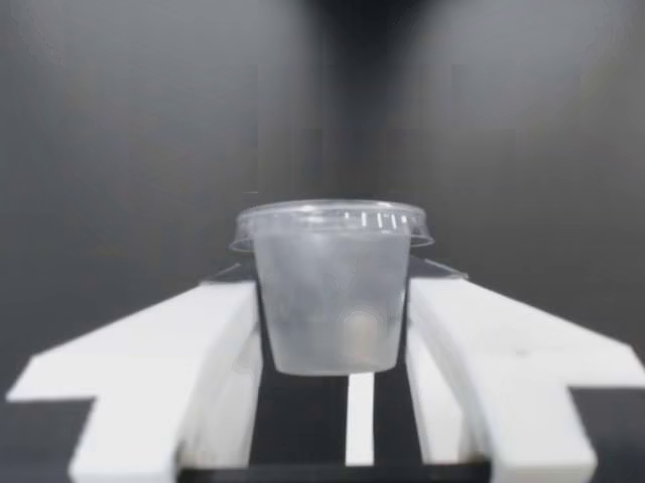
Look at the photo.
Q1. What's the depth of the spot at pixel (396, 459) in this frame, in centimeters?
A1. Close to 21.7 cm.

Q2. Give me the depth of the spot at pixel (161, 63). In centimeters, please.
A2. Roughly 33.7 cm.

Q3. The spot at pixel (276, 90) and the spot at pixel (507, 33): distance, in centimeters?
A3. Somewhere around 13.2 cm.

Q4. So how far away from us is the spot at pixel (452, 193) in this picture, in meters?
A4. Looks like 0.293 m.

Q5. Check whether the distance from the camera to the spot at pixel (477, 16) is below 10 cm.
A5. nope

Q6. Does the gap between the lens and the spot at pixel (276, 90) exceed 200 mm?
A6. yep

